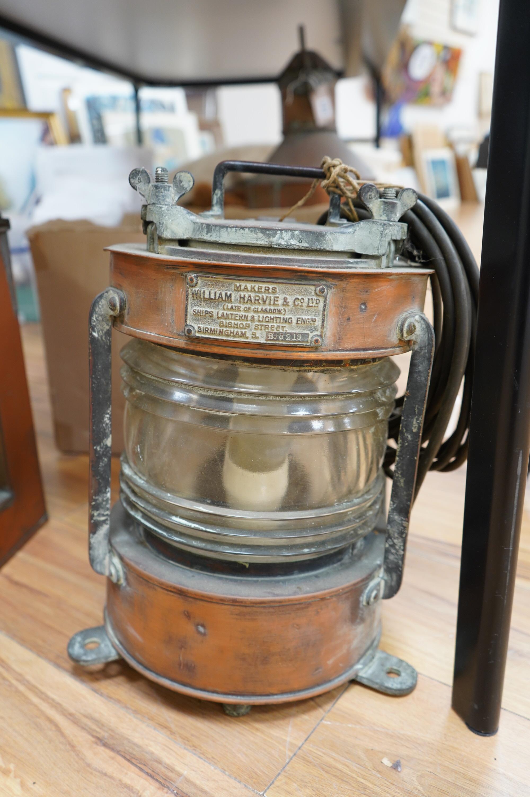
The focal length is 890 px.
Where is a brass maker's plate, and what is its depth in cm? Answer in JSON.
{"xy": [256, 310], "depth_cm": 57.4}
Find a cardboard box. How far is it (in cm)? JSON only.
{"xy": [70, 309], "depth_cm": 103.4}
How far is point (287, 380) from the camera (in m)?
0.622
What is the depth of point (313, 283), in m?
0.572
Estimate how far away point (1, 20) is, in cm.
111.2
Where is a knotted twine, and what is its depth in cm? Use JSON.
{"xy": [337, 185], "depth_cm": 67.5}
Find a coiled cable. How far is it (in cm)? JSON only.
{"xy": [448, 333], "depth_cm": 67.2}
